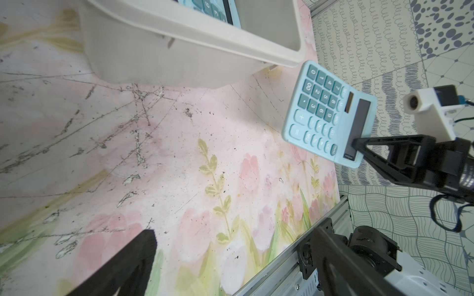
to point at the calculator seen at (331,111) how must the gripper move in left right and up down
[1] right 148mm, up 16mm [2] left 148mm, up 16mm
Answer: 1
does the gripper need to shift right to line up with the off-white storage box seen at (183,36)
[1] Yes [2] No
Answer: 2
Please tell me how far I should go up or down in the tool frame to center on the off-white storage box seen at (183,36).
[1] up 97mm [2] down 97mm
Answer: 1
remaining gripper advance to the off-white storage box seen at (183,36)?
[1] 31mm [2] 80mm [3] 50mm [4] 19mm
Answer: 3
